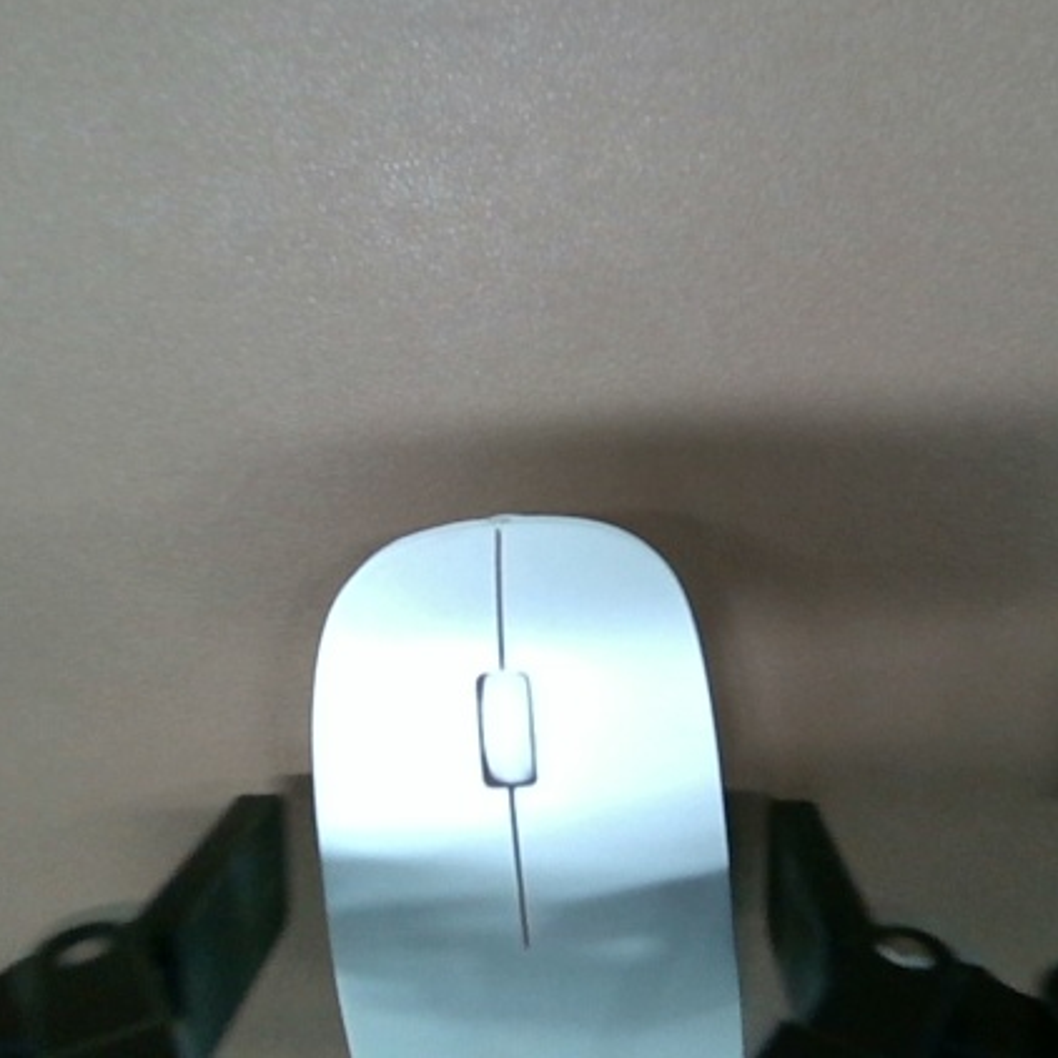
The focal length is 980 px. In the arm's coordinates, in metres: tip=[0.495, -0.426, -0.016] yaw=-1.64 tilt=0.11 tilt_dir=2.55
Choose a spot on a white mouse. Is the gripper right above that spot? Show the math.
White mouse: at (520, 793)
Where the gripper would land: (526, 834)
Gap right in the picture ≈ 0.003 m
Gap up in the picture ≈ 0.022 m
Picture right, in the arm's axes = (cos(yaw), sin(yaw)) = (cos(-1.64), sin(-1.64)) = (-0.069, -0.998)
Picture up, in the arm's axes = (-sin(yaw), cos(yaw)) = (0.998, -0.069)
Move = gap right · picture right + gap up · picture up = 0.003 · (-0.069, -0.998) + 0.022 · (0.998, -0.069) = (0.022, -0.005) m
Target = tip + move = (0.495, -0.426) + (0.022, -0.005) = (0.517, -0.431) m
Distance to move = √(0.022² + (-0.005)²) = 0.023 m
Lined up (within 0.02 m)? 0.023 ≥ 0.02, so no
